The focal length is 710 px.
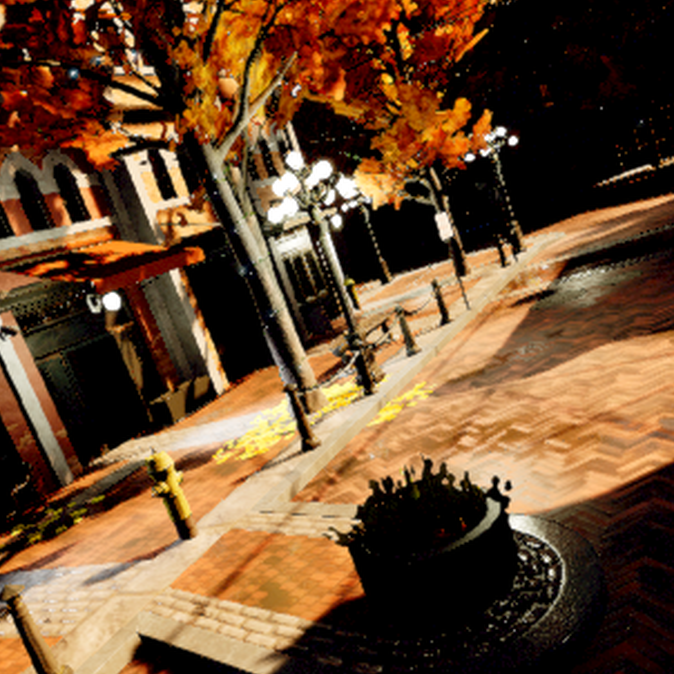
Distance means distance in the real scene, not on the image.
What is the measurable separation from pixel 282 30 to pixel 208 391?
7857 mm

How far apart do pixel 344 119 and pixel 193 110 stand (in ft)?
98.5

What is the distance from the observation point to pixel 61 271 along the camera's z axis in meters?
12.2

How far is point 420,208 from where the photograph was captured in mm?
42285

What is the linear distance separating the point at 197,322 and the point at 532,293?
702 cm

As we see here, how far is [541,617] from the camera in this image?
13.4ft

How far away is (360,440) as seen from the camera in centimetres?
911

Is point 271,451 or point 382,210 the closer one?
point 271,451

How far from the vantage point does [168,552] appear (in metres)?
7.08

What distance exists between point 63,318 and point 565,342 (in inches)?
349

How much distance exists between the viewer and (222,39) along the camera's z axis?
30.3 ft

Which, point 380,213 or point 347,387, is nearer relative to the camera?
point 347,387

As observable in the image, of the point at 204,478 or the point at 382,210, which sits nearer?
the point at 204,478

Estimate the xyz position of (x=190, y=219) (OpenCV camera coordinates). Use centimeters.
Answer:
(-335, -258, 1634)

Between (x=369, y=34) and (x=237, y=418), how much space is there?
6.29 m

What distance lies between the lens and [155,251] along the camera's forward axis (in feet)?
45.3

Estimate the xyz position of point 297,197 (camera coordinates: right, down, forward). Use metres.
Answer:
(-0.61, -2.01, 10.84)

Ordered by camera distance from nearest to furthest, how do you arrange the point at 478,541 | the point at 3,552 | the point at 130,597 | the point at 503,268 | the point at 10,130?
the point at 478,541 → the point at 130,597 → the point at 3,552 → the point at 10,130 → the point at 503,268

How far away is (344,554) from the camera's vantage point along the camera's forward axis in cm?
574

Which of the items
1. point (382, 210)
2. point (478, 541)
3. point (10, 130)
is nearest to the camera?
point (478, 541)

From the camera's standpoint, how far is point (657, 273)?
42.0 feet

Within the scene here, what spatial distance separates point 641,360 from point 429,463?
4.70 m

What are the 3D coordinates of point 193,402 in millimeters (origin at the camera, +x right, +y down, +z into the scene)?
(-2968, 1382, 14356)
